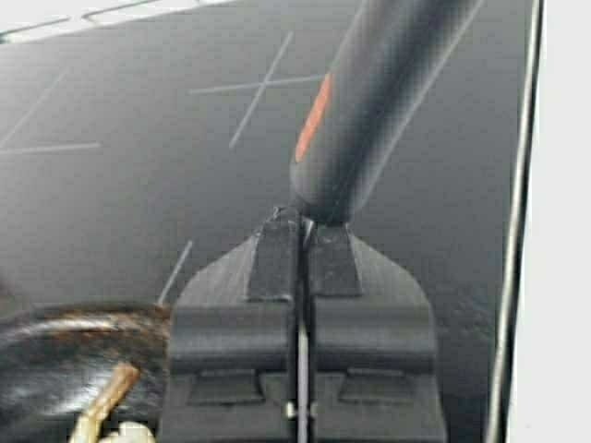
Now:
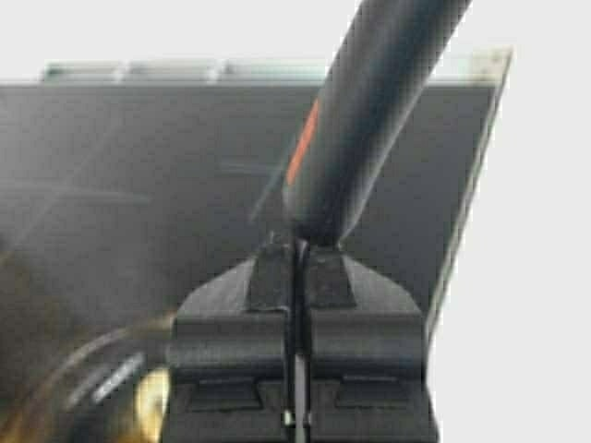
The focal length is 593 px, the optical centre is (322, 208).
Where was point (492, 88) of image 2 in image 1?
out of view
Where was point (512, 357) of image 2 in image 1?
out of view
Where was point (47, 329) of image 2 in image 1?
out of view
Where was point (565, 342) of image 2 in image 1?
out of view
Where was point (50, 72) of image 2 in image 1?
out of view
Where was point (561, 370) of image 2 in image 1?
out of view
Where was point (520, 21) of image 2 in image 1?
out of view
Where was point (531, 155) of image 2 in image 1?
out of view
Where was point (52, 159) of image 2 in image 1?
out of view
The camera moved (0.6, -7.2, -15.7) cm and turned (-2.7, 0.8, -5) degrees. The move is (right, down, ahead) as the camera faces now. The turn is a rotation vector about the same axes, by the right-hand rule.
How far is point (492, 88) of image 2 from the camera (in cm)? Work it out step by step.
Same point in image 1: out of view, so can't triangulate
Depth by eye ≈ 56.7 cm
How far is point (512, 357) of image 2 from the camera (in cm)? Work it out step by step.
Same point in image 1: out of view, so can't triangulate
Depth by eye ≈ 37.5 cm
